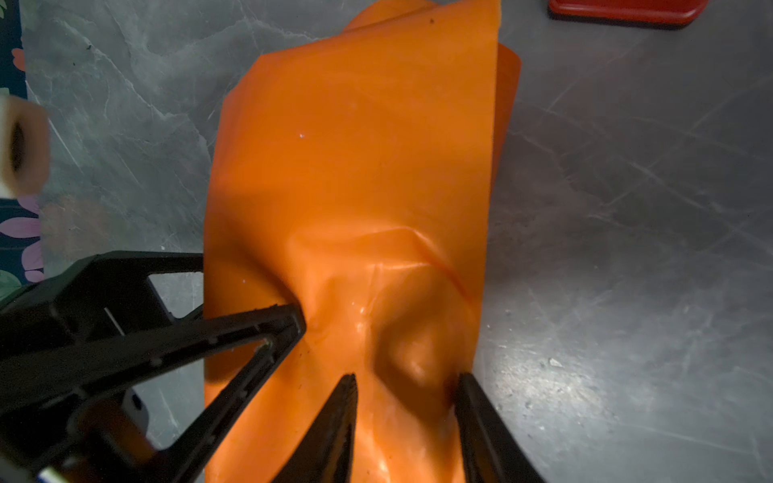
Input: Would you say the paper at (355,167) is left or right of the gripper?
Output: left
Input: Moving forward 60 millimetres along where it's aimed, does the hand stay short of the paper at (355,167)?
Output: no
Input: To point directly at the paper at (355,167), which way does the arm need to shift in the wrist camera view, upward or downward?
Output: up
